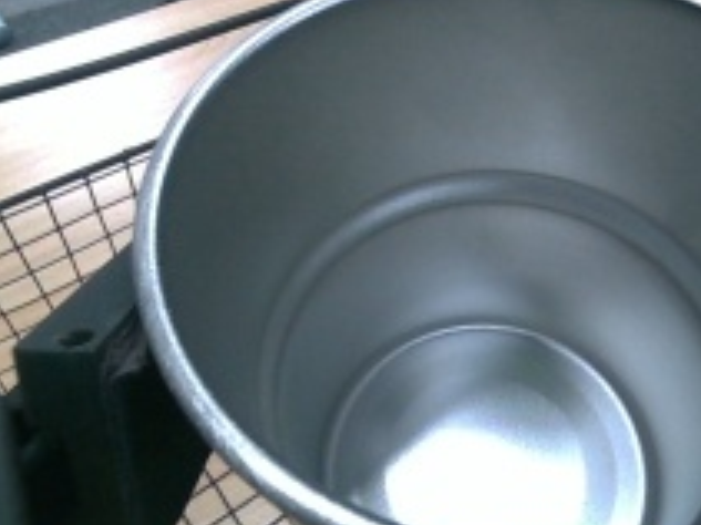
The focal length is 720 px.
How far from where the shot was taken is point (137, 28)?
432 millimetres

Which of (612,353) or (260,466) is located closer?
(260,466)

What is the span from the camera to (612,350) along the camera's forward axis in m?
0.12

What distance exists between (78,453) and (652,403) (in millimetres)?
86

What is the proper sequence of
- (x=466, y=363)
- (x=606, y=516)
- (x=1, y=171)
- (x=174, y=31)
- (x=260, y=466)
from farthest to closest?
(x=174, y=31)
(x=1, y=171)
(x=466, y=363)
(x=606, y=516)
(x=260, y=466)

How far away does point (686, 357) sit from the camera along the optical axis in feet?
0.35

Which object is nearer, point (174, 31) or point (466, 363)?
point (466, 363)

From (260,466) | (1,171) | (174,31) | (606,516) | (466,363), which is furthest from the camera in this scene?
(174,31)

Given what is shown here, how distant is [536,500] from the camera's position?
11.6 cm

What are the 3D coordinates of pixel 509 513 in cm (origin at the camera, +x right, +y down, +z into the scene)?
(2.6, 4.1, 11.5)

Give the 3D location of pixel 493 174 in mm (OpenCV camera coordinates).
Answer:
(24, -14, 116)

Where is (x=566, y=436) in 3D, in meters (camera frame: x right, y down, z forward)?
(0.038, 0.031, 0.122)

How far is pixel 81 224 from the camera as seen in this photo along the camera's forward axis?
1.092 feet

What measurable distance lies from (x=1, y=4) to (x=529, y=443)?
1753mm

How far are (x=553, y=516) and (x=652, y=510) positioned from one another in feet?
0.05

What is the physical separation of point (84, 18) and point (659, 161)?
65.64 inches

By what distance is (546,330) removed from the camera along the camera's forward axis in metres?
0.13

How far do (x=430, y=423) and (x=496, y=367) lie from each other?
0.053 ft

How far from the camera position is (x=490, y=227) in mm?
122

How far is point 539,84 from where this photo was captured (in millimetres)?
105

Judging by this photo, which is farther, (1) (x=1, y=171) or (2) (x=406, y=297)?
(1) (x=1, y=171)

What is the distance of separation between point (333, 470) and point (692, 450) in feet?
0.19

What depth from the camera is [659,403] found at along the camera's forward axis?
0.11 meters
